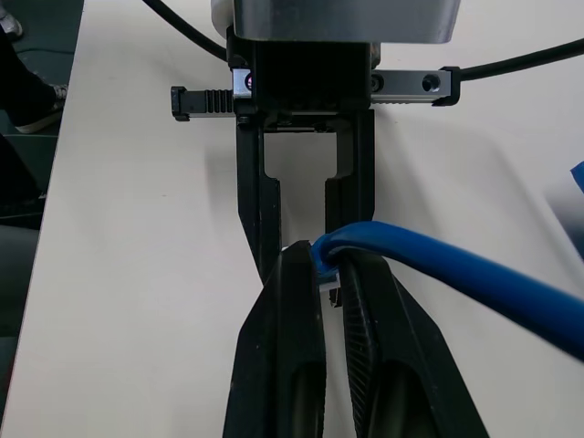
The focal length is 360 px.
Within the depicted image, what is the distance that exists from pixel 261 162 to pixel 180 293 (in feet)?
0.229

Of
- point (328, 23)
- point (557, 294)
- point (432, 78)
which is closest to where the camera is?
point (557, 294)

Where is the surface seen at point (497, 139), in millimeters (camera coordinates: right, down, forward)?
(120, -48, 205)

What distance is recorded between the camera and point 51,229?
0.166 meters

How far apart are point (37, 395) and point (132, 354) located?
0.037 metres

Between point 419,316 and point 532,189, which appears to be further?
point 532,189

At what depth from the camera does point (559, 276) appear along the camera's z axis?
0.571 feet

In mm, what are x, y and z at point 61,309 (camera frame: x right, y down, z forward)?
(-96, 37, 151)

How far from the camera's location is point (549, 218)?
187 mm

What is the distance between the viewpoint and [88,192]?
17.6cm

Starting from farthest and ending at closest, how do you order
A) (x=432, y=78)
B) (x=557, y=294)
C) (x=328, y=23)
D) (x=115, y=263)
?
1. (x=115, y=263)
2. (x=432, y=78)
3. (x=328, y=23)
4. (x=557, y=294)

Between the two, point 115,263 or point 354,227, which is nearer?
point 354,227

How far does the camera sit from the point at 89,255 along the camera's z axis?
162 mm

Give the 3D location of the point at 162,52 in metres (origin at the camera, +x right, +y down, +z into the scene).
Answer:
(-0.077, -0.103, 0.217)

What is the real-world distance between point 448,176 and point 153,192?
0.153 m

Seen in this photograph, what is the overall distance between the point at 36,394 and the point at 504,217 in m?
0.225

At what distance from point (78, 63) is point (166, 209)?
0.116 m

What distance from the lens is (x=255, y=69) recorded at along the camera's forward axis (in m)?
0.113

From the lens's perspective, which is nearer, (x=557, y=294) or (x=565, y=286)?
(x=557, y=294)

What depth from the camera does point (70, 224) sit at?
0.168 m

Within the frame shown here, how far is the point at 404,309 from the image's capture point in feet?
0.226

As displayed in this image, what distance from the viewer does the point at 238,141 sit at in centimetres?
12.7

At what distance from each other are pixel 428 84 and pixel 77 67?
196mm
